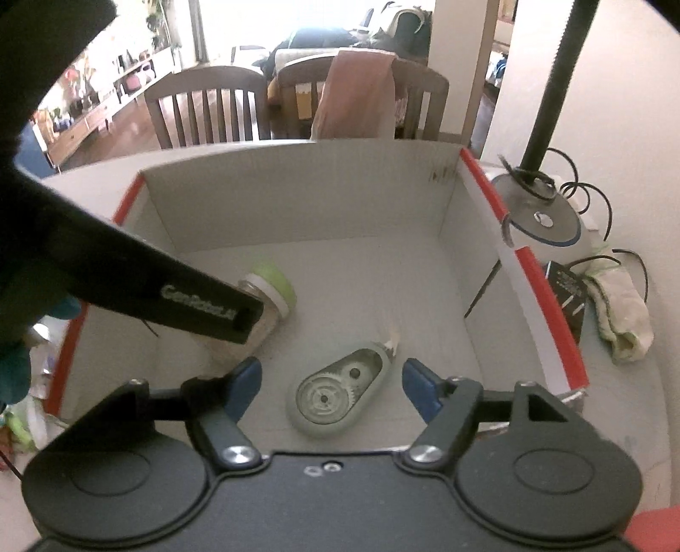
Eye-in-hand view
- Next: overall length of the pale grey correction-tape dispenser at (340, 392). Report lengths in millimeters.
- 87 mm, roughly.
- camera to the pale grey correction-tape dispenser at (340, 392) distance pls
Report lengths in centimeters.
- Maybe 21.8 cm.
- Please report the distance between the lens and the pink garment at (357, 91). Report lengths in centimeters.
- 71.7 cm, roughly.
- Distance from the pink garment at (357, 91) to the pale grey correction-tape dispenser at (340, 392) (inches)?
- 30.6 in or so.
